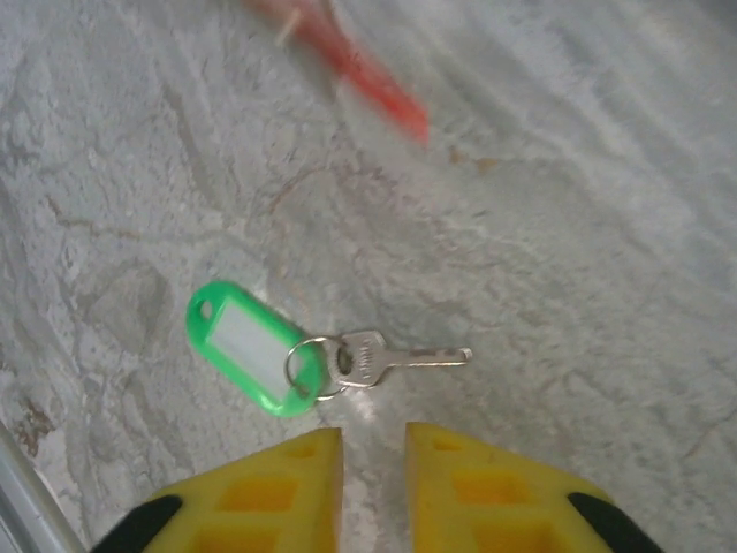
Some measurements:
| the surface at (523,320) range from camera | 10.3 cm |
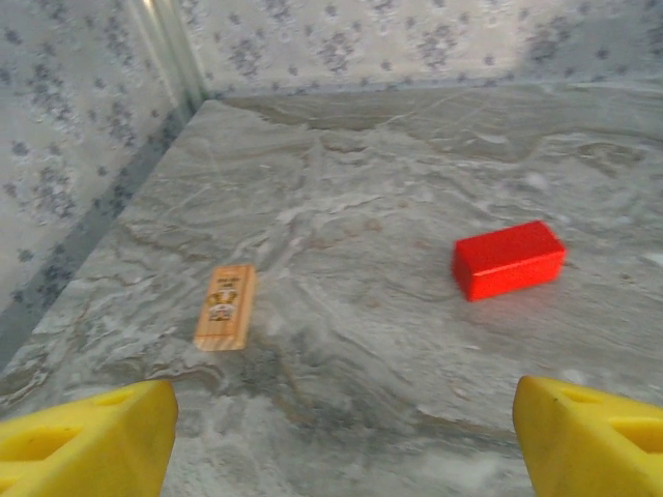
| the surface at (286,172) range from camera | 38.6 cm |
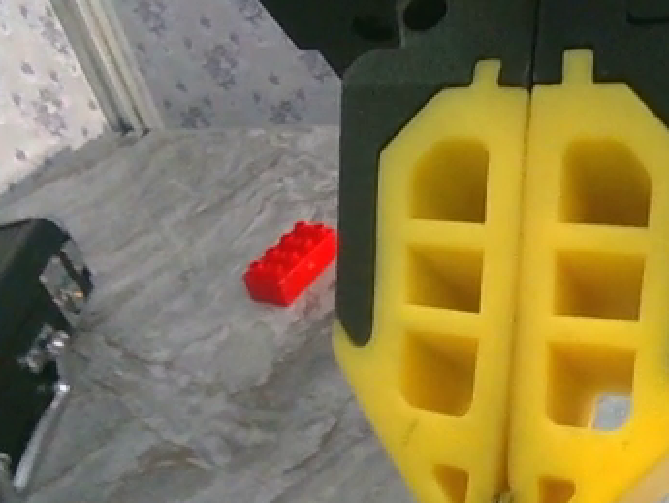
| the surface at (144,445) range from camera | 41.9 cm |
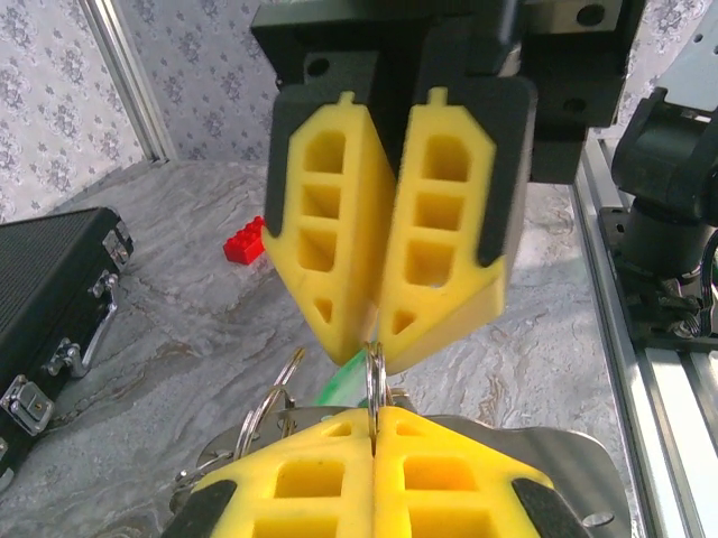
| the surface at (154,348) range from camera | 39.4 cm |
